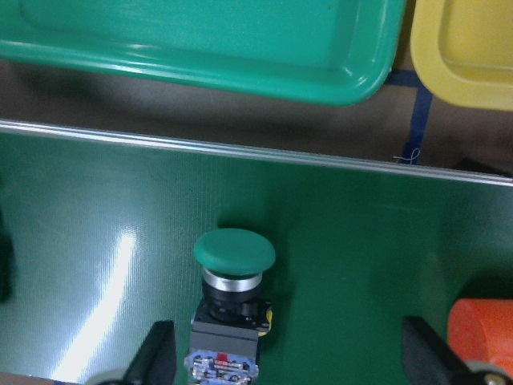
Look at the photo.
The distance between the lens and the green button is 17.0 centimeters.
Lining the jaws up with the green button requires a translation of 2.4 centimeters to the left and 2.9 centimeters up.
